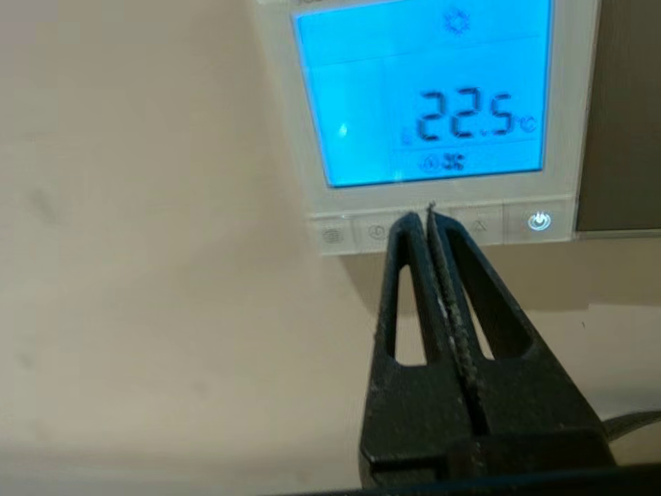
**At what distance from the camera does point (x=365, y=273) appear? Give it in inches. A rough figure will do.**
about 7in

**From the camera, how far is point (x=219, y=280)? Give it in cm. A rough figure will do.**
about 19cm

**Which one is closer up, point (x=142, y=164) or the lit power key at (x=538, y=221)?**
the lit power key at (x=538, y=221)

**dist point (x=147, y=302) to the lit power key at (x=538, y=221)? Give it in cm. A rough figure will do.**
about 17cm

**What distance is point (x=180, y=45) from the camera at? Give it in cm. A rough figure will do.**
about 14cm

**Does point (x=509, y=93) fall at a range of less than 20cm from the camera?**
yes

